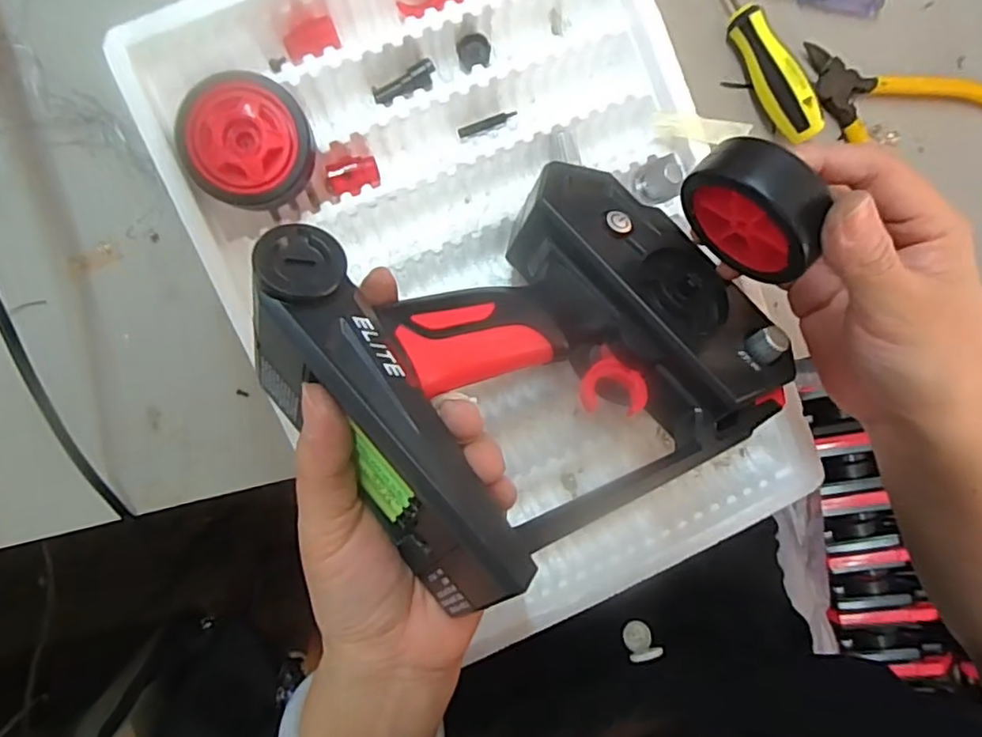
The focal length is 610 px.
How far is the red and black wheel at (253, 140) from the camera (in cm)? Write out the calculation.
Opposite edges: (175, 140), (314, 140)
Real size ≈ 6.3 cm
Apparent size = 314 - 175 = 139 px
Depth = focal length × real size / apparent size = 610 × 6.3 / 139 = 27.6 cm
